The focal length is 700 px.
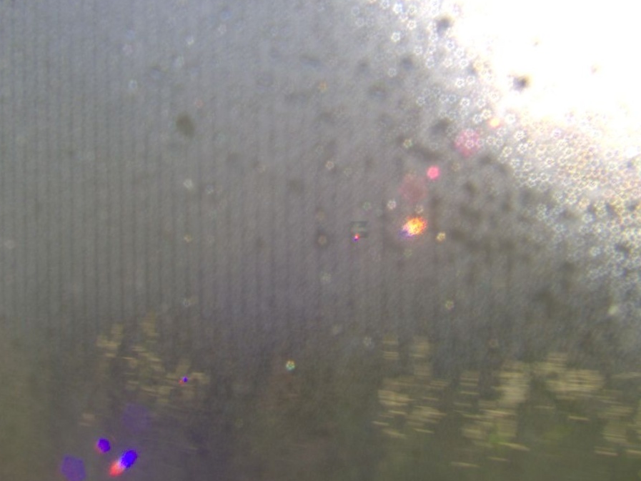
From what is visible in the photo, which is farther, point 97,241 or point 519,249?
point 97,241

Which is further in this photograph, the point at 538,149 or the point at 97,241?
the point at 97,241

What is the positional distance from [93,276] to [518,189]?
203 inches

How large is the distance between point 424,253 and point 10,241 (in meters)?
5.46

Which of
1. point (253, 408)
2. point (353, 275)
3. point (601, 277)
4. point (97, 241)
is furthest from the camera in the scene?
point (97, 241)

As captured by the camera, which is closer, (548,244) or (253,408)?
(253,408)

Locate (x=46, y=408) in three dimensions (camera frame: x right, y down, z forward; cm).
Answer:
(-165, 97, 405)

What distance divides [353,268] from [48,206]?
4.16 meters

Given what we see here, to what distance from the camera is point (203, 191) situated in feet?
27.4

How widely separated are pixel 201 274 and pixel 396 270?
232 cm

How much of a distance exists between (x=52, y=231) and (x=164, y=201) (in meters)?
1.70

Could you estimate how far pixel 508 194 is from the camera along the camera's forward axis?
7.33m

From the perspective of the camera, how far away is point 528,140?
7.32m

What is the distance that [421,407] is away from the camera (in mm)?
4792

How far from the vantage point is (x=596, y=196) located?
712 centimetres

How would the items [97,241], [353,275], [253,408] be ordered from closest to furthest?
[253,408] < [353,275] < [97,241]

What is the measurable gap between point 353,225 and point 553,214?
6.64 feet

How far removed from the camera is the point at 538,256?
23.6 ft

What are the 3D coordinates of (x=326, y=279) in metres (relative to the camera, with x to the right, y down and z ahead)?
(0.06, 0.43, 7.81)

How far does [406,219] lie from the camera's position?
7618 millimetres

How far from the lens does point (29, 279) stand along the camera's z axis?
354 inches

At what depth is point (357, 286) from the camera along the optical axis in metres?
7.72

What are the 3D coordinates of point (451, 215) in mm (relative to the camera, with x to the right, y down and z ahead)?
(1349, -237, 7482)
